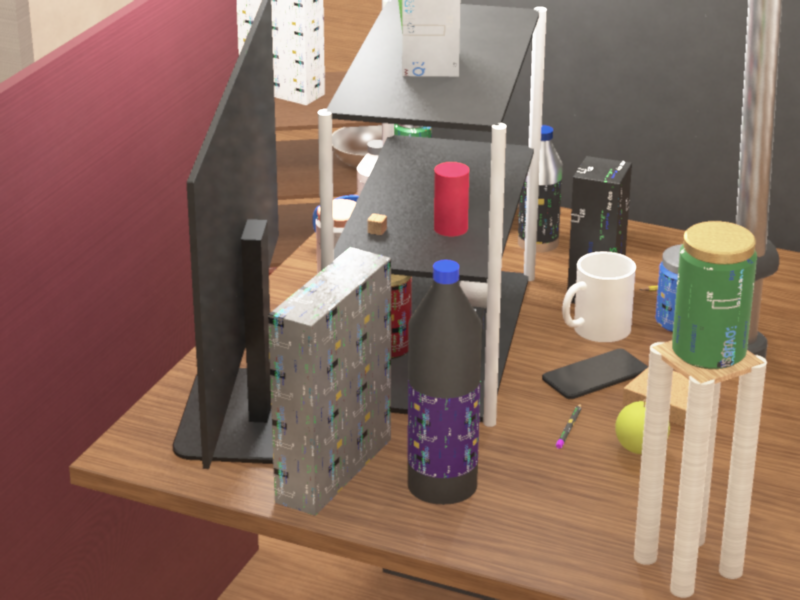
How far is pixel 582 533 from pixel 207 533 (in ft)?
4.327

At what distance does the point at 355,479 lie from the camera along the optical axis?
2.395 metres

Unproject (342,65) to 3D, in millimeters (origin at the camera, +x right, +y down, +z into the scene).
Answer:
(-179, -729, 5898)

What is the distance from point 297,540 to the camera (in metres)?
2.318

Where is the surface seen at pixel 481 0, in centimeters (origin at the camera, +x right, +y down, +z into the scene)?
(12.9, -47.5, 301.4)

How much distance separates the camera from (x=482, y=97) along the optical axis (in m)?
2.379

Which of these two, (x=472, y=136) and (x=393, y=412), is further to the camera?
(x=472, y=136)

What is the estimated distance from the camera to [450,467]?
7.616 ft

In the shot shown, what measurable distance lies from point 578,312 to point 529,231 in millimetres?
175

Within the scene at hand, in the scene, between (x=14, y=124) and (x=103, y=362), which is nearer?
(x=14, y=124)

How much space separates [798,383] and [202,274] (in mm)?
923

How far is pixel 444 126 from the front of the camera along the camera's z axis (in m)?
2.316

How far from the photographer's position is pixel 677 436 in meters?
2.484

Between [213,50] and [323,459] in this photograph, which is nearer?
[323,459]

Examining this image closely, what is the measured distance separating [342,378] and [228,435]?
9.35 inches

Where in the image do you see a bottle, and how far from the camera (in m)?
(545, 197), 2.890 m

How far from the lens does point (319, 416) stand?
2270 mm

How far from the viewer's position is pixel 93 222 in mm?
2873
